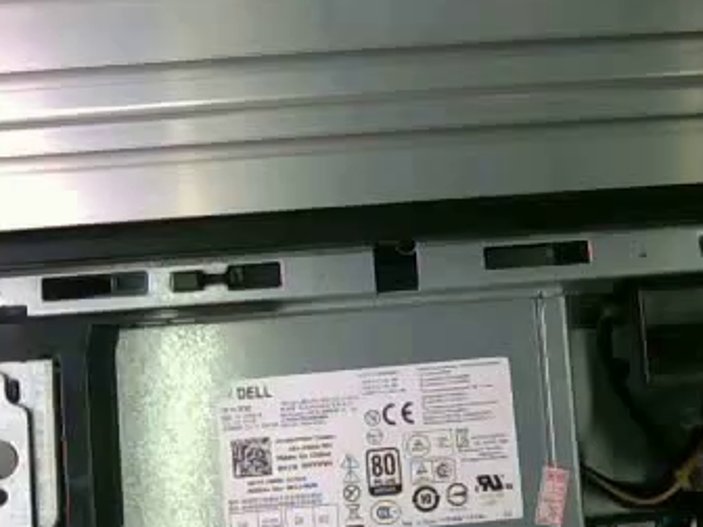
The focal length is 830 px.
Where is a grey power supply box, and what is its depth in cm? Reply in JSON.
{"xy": [354, 454], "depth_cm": 21.6}
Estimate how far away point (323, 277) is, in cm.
20.9
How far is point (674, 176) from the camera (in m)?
0.386
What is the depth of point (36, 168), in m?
0.380
